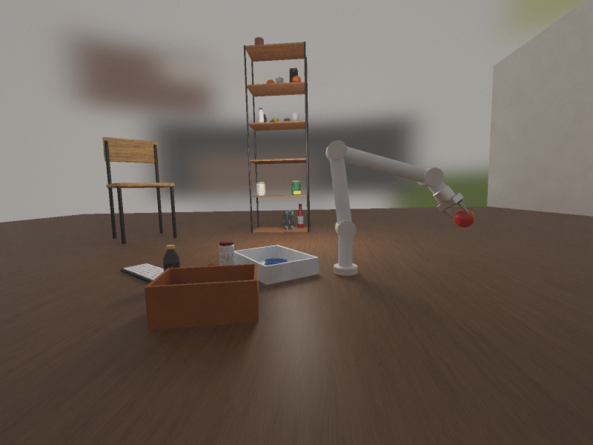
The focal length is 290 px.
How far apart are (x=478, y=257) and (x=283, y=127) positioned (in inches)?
76.59

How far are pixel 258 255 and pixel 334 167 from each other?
2.061ft

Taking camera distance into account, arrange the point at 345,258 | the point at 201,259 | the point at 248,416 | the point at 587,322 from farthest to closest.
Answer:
the point at 201,259 > the point at 345,258 > the point at 587,322 > the point at 248,416

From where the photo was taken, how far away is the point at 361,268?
136.6cm

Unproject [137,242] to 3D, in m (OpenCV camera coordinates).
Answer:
(-1.245, 0.154, 2.292)

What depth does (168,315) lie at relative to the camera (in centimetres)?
80.2

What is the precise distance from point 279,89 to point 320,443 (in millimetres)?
2682

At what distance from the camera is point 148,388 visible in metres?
0.56

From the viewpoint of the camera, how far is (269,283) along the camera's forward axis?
1.17m

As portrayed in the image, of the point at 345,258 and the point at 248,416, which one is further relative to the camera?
the point at 345,258

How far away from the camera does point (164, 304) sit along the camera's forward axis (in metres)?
0.80

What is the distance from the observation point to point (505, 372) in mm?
580

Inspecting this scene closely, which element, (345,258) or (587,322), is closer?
(587,322)

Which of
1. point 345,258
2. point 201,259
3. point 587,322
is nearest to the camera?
point 587,322

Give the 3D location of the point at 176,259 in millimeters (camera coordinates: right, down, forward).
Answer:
(-474, 145, 1153)

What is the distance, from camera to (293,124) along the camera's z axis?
263.4 cm

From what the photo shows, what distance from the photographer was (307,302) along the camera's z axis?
96.5 centimetres

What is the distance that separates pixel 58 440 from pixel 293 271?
2.842ft

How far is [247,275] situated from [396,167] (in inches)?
30.04

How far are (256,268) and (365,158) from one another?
0.66 metres

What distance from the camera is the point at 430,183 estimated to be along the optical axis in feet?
4.13

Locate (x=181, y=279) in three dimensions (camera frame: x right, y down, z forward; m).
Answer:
(-0.385, 0.191, 0.984)

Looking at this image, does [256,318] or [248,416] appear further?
[256,318]
